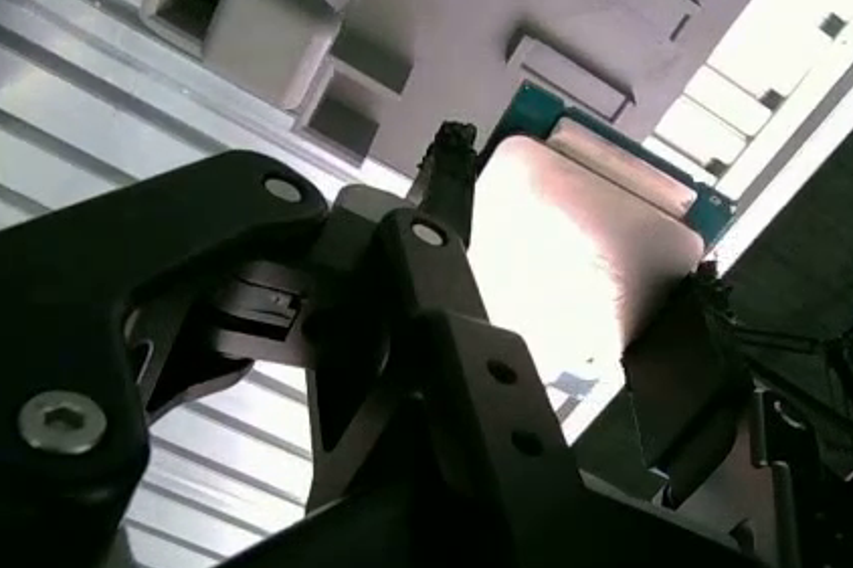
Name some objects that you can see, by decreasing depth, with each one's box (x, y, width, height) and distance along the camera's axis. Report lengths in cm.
- white panel: [127, 485, 136, 73]; 51.9 cm
- white panel: [146, 443, 157, 91]; 50.8 cm
- white panel: [154, 408, 157, 95]; 50.0 cm
- white panel: [200, 382, 111, 67]; 47.2 cm
- white panel: [257, 362, 50, 34]; 46.1 cm
- white panel: [655, 97, 91, 67]; 37.5 cm
- white panel: [685, 67, 85, 68]; 36.4 cm

